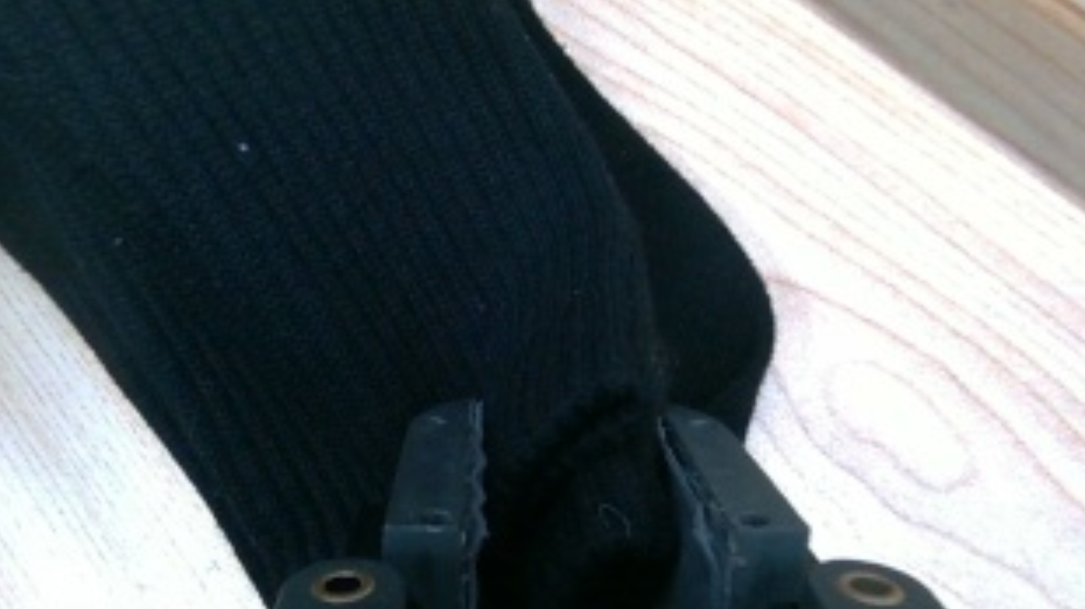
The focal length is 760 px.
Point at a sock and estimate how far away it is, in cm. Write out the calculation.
Position in the image: (341, 250)
Edges: (167, 441), (587, 126)
Span in pixels = √((587 - 167)² + (441 - 126)²) = 525 px
Real span ≈ 6.4 cm
Depth = focal length · real span / span in pixels = 760 · 6.4 / 525 = 9.3 cm
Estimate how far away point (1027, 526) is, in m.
0.108
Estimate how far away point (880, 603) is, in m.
0.065
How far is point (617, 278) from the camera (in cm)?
8.8
